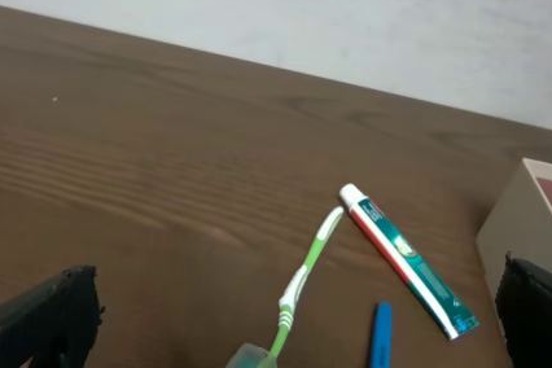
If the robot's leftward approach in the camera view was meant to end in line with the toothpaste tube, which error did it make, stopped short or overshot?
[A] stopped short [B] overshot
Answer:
B
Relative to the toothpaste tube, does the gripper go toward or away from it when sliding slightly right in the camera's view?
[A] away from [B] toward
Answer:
B
